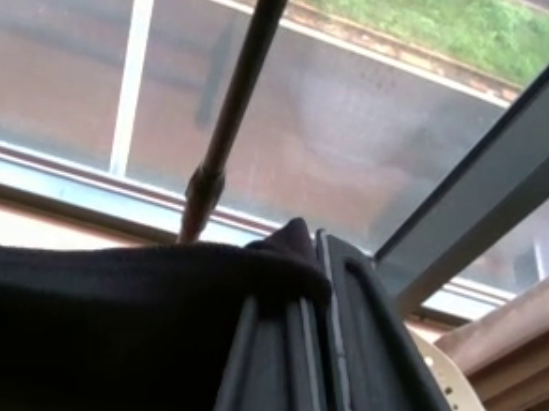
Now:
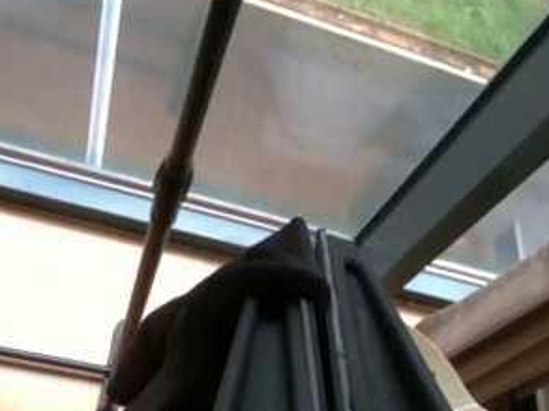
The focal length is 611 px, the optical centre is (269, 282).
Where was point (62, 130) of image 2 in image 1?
[90, 140]
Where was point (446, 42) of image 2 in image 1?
[470, 65]
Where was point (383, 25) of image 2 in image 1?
[407, 47]
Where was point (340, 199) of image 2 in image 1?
[361, 217]
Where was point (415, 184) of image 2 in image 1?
[435, 202]
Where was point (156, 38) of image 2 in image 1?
[185, 54]
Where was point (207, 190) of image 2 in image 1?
[232, 204]
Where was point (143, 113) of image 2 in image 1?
[170, 126]
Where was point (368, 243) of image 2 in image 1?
[387, 259]
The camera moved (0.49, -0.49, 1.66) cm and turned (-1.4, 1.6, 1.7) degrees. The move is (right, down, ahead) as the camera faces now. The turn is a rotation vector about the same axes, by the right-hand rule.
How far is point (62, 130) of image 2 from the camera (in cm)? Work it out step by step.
Match in image 1: (90, 140)
Lens distortion: small
Without the rotation = (90, 140) rotated by (1.4, -1.6, -1.7) degrees = (66, 129)
Parallax in x = 66 - 62 = 4 px, too small to triangulate
Depth: about 134.9 cm
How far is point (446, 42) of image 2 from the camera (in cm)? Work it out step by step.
Match in image 1: (470, 65)
Lens distortion: small
Without the rotation = (470, 65) rotated by (1.4, -1.6, -1.7) degrees = (446, 44)
Parallax in y = 44 - 42 = 2 px, too small to triangulate
Depth: about 102.4 cm
